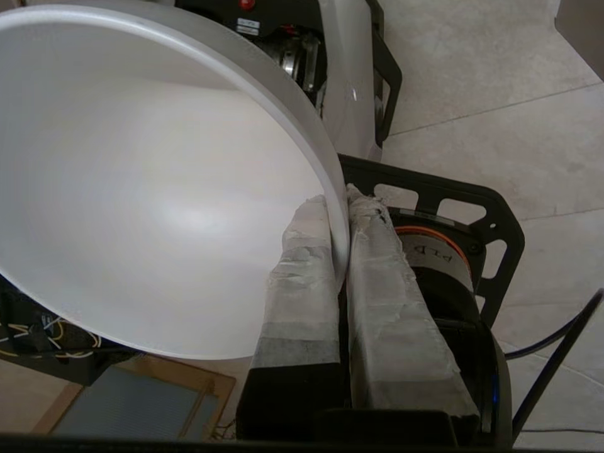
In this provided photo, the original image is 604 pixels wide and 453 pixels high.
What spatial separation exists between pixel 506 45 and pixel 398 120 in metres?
0.28

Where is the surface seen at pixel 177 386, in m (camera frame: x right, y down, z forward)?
(-0.592, 0.760, 1.918)

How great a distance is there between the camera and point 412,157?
107.0cm

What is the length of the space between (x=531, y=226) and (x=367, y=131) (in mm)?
597

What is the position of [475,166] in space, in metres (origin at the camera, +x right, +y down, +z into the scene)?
(0.449, -0.155, 1.040)

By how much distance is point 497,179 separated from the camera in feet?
3.43

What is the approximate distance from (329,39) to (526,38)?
44.0 cm

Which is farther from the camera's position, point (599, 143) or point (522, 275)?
point (522, 275)

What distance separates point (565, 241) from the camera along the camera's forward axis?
1.10 m

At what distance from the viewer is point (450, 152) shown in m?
1.03

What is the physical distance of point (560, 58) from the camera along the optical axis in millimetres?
846

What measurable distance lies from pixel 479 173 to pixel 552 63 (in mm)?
295

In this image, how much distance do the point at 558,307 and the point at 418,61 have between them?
34.92 inches

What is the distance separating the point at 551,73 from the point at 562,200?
0.34 meters

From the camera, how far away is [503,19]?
2.723 ft

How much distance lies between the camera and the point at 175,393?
74.47 inches

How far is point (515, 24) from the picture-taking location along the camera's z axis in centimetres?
82.9

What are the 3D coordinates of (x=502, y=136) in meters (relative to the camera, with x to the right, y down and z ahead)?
(0.485, -0.219, 0.974)

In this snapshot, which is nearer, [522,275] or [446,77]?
[446,77]

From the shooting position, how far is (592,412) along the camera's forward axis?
149.3 cm
